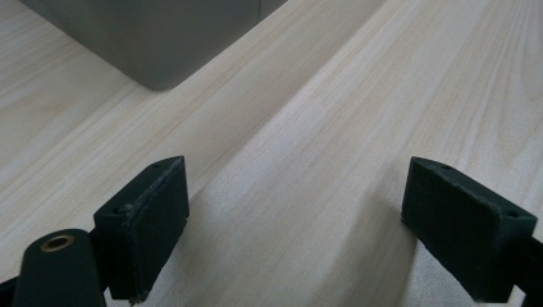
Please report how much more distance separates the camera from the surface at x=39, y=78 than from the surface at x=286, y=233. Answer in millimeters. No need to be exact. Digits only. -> 33
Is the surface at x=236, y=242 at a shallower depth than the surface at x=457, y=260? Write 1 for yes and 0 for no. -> 0
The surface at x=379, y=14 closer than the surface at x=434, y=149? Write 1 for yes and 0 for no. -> 0
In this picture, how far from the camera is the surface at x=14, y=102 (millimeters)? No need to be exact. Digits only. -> 127
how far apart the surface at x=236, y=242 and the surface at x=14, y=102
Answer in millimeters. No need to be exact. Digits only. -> 123
